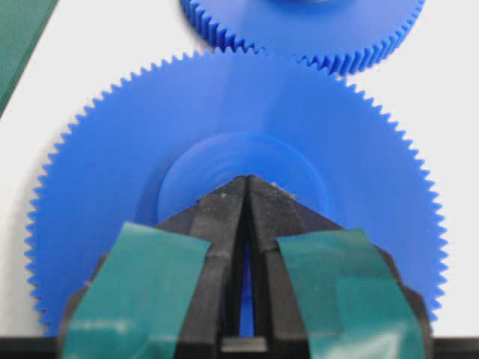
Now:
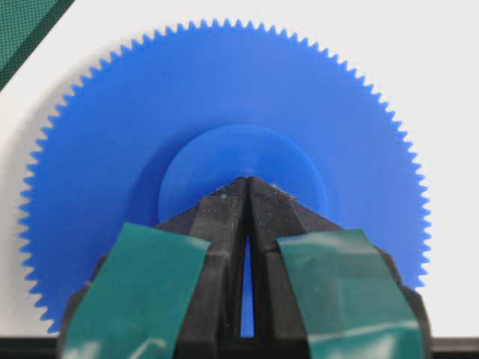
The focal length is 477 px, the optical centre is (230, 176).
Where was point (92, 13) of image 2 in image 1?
out of view
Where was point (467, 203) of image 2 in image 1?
out of view
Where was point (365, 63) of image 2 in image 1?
out of view
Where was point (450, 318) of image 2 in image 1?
out of view
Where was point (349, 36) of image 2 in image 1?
out of view
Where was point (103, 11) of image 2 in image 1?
out of view
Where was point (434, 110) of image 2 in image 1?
out of view
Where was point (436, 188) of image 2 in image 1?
out of view
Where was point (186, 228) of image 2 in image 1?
on the gripper
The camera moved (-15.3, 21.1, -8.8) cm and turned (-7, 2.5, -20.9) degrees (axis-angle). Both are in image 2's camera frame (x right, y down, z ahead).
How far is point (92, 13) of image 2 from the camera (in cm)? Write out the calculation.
In image 1: out of view, so can't triangulate
Estimated depth ≈ 16.7 cm
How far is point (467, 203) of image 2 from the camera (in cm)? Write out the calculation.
In image 1: out of view, so can't triangulate
Estimated depth ≈ 18.4 cm
